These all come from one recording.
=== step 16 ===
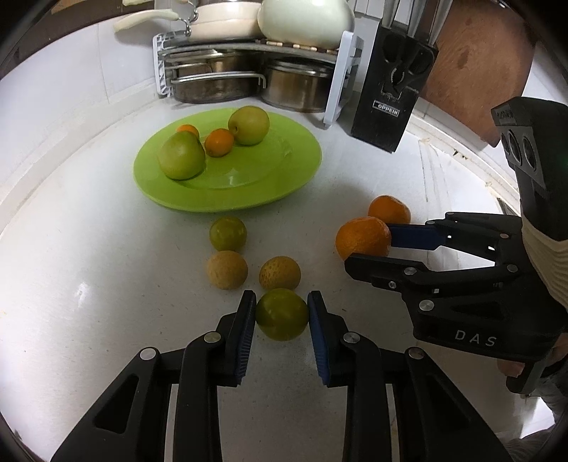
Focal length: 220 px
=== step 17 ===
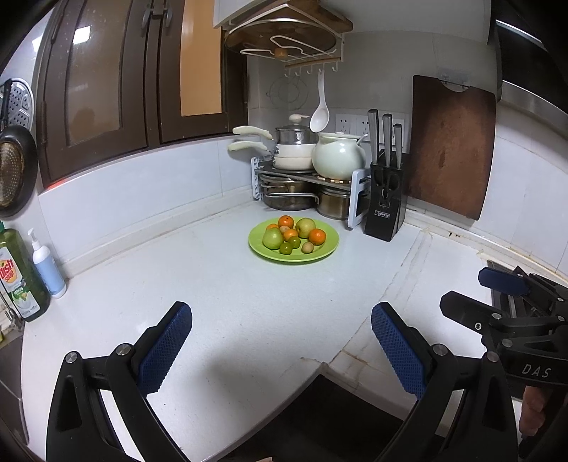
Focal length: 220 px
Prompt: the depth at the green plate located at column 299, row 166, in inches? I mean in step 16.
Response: Depth: 8.6 inches.

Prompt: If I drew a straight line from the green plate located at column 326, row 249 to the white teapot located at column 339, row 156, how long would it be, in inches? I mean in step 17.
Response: I'd say 9.8 inches.

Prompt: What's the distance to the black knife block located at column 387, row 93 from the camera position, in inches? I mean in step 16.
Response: That's 9.5 inches.

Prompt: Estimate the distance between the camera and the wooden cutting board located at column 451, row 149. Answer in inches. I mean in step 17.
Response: 17.1 inches, roughly.

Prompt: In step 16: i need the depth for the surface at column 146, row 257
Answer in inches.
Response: The depth is 6.2 inches.

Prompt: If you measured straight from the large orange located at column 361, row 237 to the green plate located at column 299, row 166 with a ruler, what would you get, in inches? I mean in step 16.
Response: 4.5 inches

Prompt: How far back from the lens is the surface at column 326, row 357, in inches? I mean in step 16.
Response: Close to 2.9 inches.

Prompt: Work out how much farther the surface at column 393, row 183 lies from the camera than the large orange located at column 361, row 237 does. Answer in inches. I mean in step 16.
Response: About 4.4 inches further away.

